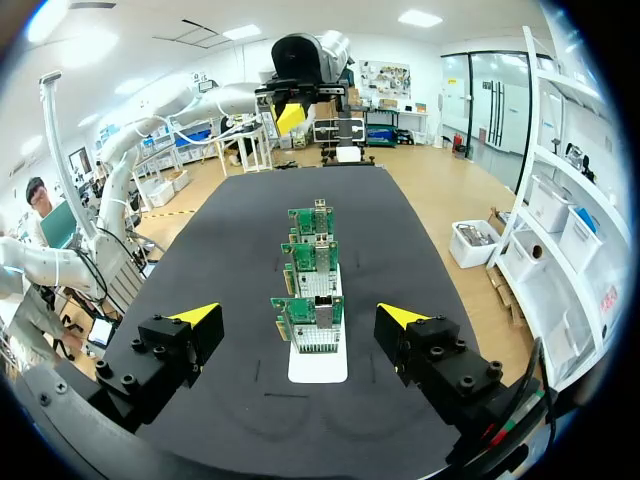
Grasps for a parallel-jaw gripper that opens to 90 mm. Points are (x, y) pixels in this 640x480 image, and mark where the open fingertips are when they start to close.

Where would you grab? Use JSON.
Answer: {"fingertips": [[266, 307], [345, 328]]}

